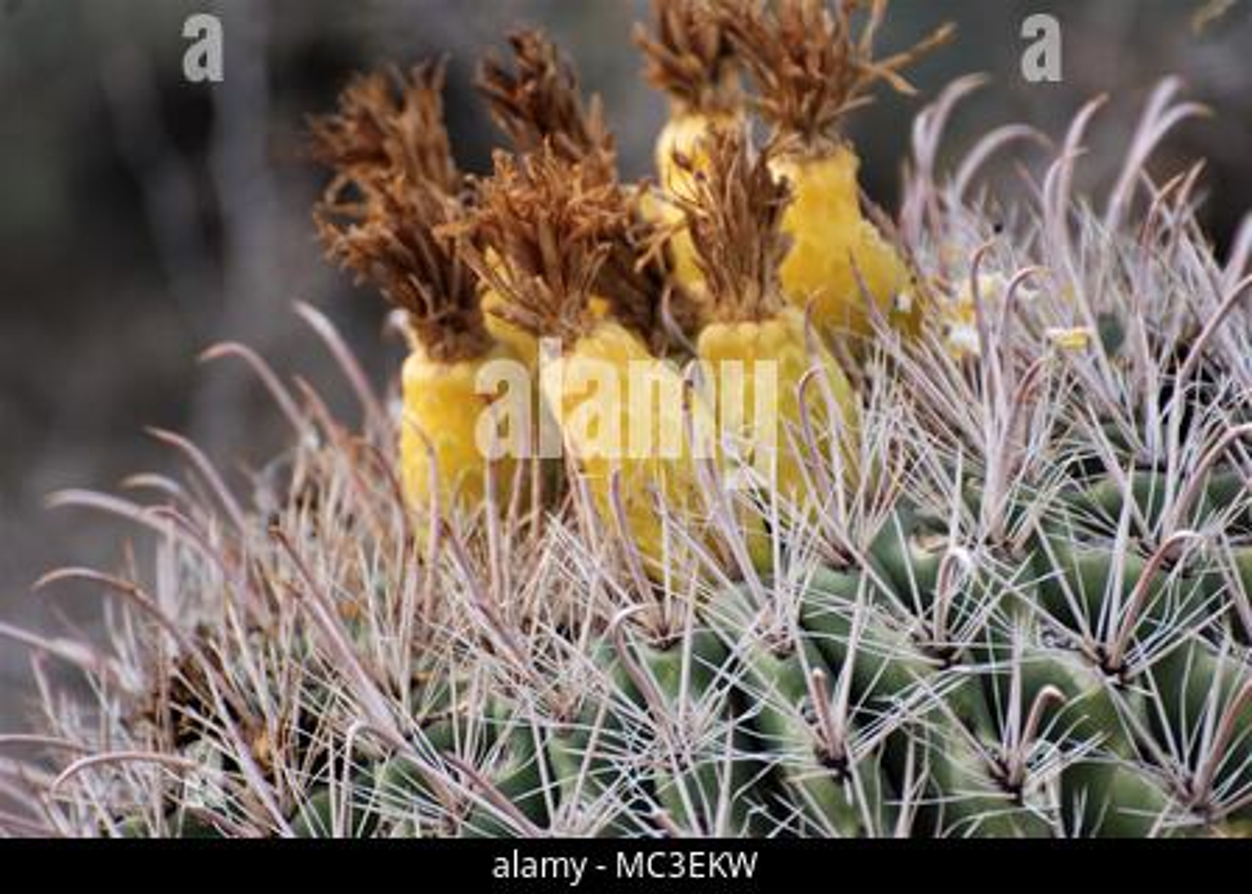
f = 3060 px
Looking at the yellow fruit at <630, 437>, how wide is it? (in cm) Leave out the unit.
2.1
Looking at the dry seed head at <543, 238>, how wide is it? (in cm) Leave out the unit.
2.5
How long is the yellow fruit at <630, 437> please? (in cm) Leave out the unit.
3.7
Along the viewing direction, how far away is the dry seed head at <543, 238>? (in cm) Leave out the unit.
45.5
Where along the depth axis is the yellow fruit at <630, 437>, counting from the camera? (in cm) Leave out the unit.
45.7
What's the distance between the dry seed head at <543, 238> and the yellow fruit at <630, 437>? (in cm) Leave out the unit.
3.2
